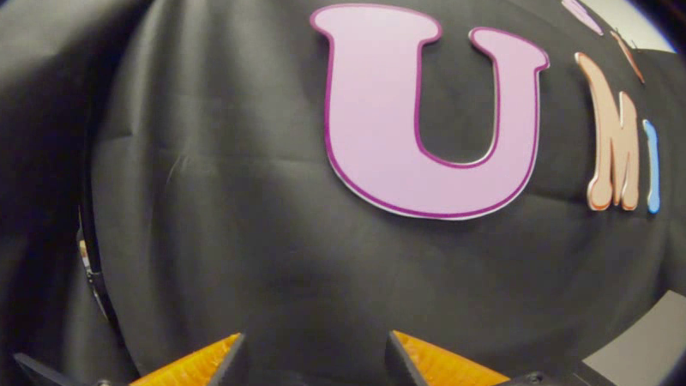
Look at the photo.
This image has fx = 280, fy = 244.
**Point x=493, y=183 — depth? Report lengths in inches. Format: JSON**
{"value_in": 12.2}

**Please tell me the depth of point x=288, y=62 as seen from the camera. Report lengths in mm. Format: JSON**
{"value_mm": 296}

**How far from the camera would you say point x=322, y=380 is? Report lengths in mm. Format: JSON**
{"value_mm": 338}

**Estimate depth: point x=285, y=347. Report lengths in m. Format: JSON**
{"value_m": 0.328}

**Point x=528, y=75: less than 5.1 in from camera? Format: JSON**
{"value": false}

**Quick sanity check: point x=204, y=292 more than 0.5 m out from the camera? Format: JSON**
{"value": false}

